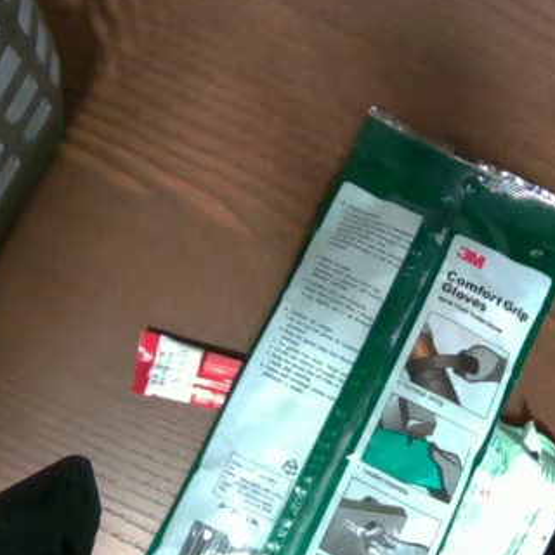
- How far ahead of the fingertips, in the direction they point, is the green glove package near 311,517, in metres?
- 0.134 metres in the pointing direction.
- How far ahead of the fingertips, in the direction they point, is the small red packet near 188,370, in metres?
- 0.182 metres in the pointing direction.
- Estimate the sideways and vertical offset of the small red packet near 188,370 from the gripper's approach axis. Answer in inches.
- Move the gripper 3.4 inches left and 3.9 inches down.
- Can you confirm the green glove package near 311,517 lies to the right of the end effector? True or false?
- False.
